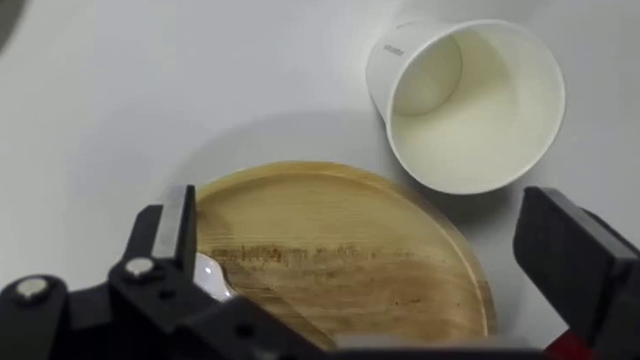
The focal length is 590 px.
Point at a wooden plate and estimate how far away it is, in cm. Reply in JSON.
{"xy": [336, 248], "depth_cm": 37.6}
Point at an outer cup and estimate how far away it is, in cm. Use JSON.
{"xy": [466, 81], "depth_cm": 33.8}
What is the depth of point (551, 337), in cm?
41.0
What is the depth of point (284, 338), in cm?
8.8
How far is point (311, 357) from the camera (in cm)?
8.4
